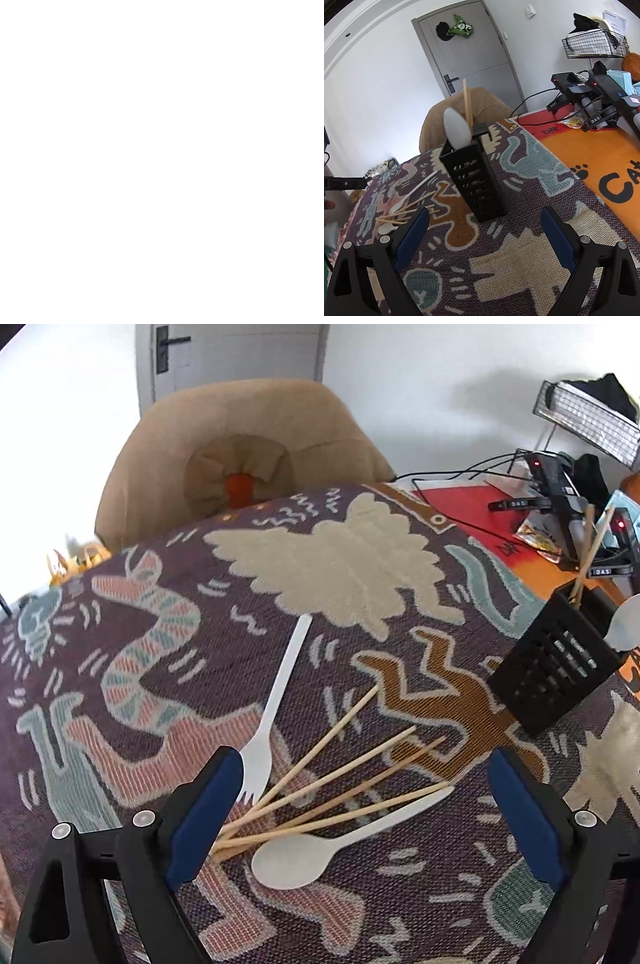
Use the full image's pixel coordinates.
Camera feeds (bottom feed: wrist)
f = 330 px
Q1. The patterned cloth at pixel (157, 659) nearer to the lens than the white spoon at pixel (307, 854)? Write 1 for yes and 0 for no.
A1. 0

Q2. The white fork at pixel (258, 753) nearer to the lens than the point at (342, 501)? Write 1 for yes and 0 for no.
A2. 1

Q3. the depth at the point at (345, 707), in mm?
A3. 260 mm

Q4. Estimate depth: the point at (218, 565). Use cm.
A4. 35.7 cm

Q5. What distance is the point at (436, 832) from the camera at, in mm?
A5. 199 mm

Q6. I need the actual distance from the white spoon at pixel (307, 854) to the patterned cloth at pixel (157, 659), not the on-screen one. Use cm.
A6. 20.7 cm

